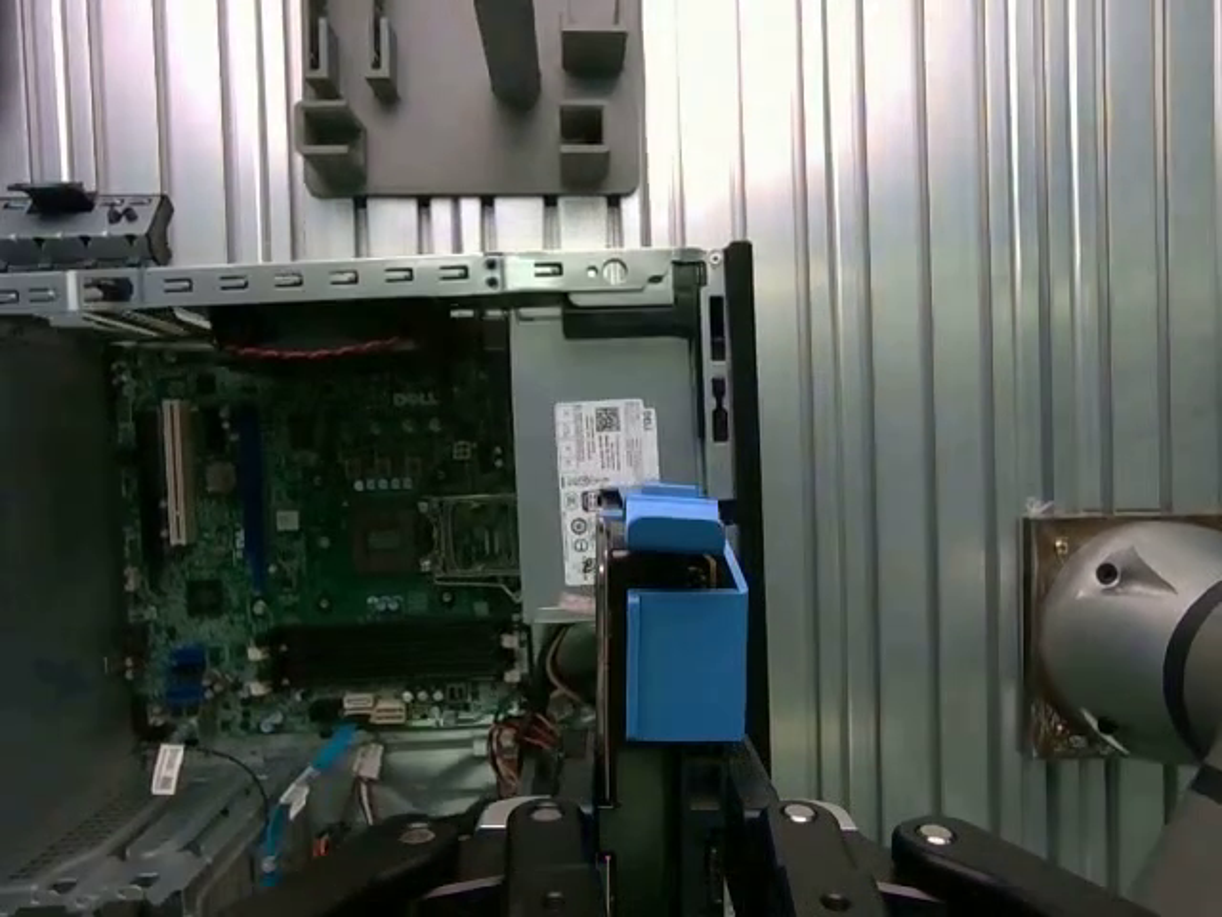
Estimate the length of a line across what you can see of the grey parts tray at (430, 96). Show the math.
Physical size ~ 20.7 cm
Edge pixels: (304, 98), (642, 98)
Size in pixels = 642 - 304 = 338 px
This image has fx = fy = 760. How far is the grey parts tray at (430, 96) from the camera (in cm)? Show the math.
Distance = focal length * physical size / size in pixels = 760 * 20.7 / 338 = 46.5 cm
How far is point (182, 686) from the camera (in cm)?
45.4
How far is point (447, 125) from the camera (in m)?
0.47
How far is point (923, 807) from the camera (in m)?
0.49
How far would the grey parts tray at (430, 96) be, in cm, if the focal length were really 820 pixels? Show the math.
Distance = focal length * physical size / size in pixels = 820 * 20.7 / 338 = 50.2 cm
